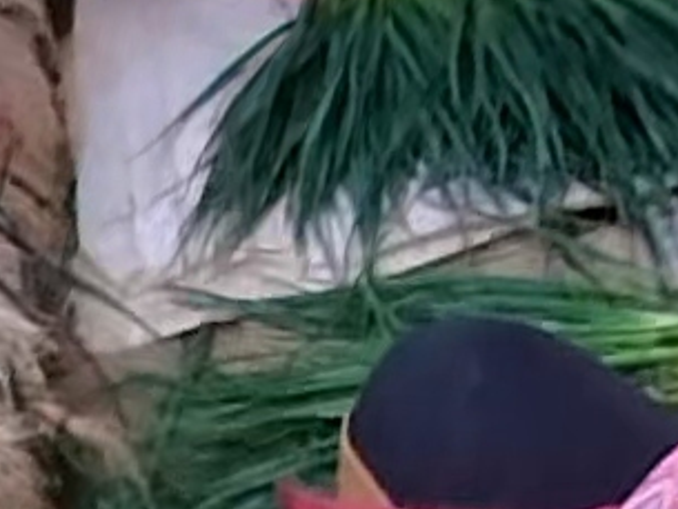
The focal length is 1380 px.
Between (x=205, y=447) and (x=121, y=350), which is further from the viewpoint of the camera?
(x=121, y=350)

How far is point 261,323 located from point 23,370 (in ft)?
1.068

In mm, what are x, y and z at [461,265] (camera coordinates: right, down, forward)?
(112, 10, 1258)

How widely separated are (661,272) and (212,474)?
18.47 inches

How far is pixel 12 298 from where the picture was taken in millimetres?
999

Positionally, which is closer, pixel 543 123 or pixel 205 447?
pixel 205 447

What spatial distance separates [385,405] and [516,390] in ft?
0.171

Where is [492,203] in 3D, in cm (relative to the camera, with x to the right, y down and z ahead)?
(14.6, -4.9, 130.6)

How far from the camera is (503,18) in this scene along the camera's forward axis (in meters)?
1.522

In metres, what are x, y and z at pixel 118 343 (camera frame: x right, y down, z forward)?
(-0.199, 0.081, 1.270)

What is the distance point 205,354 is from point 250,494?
0.240 m

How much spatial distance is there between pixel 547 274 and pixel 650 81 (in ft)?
1.038

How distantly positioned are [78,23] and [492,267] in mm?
644

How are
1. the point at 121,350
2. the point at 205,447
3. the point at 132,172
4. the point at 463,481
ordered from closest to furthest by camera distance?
the point at 463,481 < the point at 205,447 < the point at 121,350 < the point at 132,172

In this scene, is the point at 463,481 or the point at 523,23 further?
the point at 523,23

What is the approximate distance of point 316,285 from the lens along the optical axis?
126.9 cm

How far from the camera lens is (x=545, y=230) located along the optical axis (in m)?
1.281

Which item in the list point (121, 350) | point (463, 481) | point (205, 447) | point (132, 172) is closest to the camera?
point (463, 481)

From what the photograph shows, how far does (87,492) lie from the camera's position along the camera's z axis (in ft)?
3.555

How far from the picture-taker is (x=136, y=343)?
1.276 m

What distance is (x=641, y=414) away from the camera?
53.4 centimetres

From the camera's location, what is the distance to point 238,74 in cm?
161.4

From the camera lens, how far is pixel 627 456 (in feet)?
1.753
